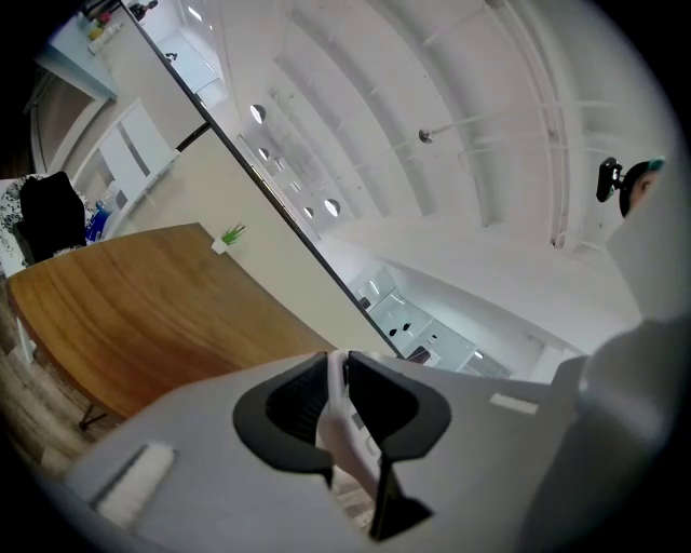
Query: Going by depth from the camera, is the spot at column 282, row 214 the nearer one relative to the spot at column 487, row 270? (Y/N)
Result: Y
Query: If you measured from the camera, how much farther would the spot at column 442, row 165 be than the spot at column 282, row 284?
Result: Approx. 1.62 m
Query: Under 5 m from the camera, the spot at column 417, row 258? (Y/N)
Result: Y
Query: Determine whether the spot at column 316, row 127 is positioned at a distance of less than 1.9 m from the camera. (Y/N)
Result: N
